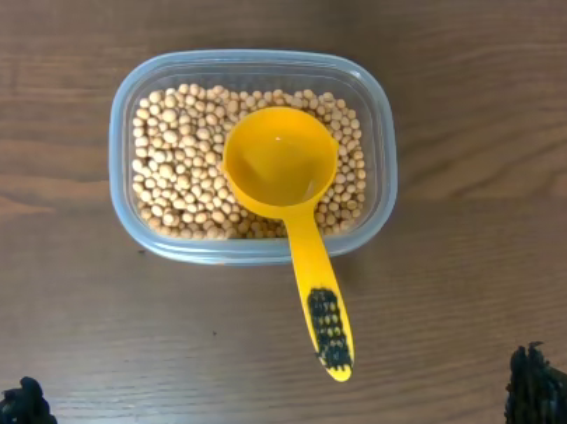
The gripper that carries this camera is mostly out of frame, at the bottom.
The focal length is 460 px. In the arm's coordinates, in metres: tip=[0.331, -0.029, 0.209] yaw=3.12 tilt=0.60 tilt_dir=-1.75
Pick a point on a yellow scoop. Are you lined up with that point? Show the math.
Yellow scoop: pixel (279, 163)
Where the gripper would land if lowered straight down: (230, 351)
Gap right in the image ~ 0.025 m
Gap up in the image ~ 0.114 m
Image right, in the arm's axes = (cos(yaw), sin(yaw)) = (cos(3.12), sin(3.12)) = (-1.000, 0.022)
Image up, in the arm's axes = (-sin(yaw), cos(yaw)) = (-0.022, -1.000)
Move = gap right * image right + gap up * image up = 0.025 * (-1.000, 0.022) + 0.114 * (-0.022, -1.000) = (-0.028, -0.113) m
New position = tip + move = (0.331, -0.029) + (-0.028, -0.113) = (0.303, -0.142) m
Distance to move = sqrt((-0.028)**2 + (-0.113)**2) = 0.116 m
Lined up (within 0.02 m)? 0.116 >= 0.02, so no
